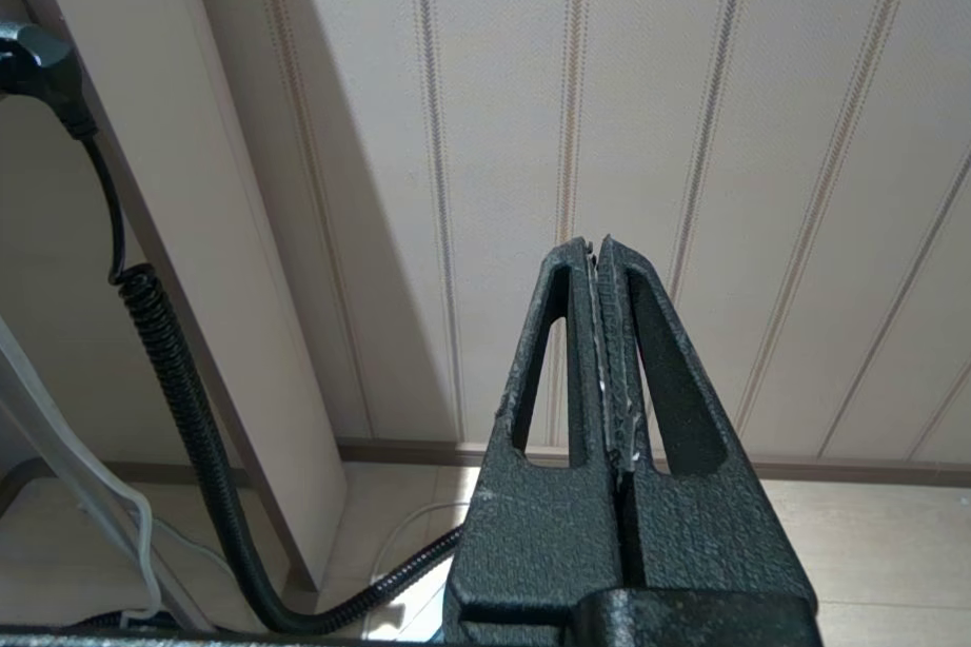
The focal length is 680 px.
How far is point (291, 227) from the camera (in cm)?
66.4
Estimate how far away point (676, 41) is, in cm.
50.9
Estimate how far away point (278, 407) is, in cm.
65.0
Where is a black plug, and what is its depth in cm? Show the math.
Location: (22, 60)
Edges: (24, 94), (56, 38)
Size in pixels = √((56 − 24)² + (94 − 38)²) = 64 px
Real size ≈ 3.3 cm
Depth = focal length × real size ÷ size in pixels = 680 × 3.3 ÷ 64 = 35.1 cm
